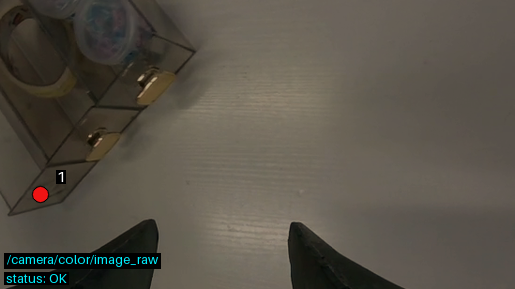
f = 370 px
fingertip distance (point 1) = 291 millimetres
